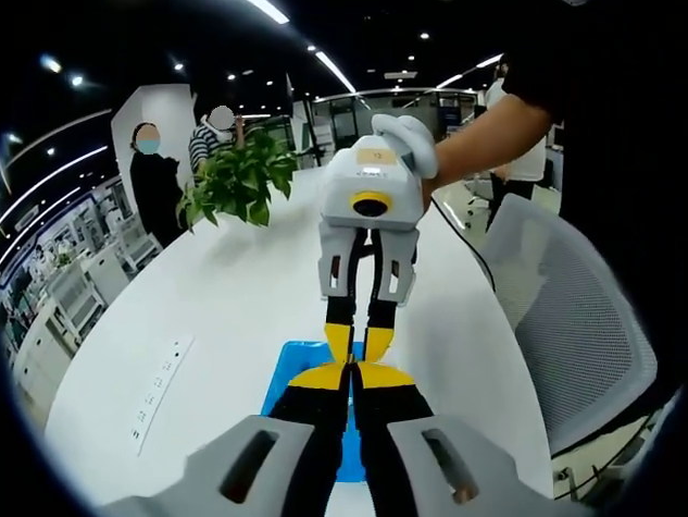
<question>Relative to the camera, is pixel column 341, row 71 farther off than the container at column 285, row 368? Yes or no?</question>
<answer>yes</answer>
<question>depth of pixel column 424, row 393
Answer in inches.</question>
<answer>About 9.3 in from the camera.</answer>
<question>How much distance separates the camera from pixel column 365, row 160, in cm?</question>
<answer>About 13.2 cm from the camera.</answer>
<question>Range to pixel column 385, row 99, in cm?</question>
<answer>Close to 488.1 cm.</answer>
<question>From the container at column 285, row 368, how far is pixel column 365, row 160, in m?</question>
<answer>0.252 m or so.</answer>
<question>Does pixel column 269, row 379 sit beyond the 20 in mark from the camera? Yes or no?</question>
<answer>no</answer>
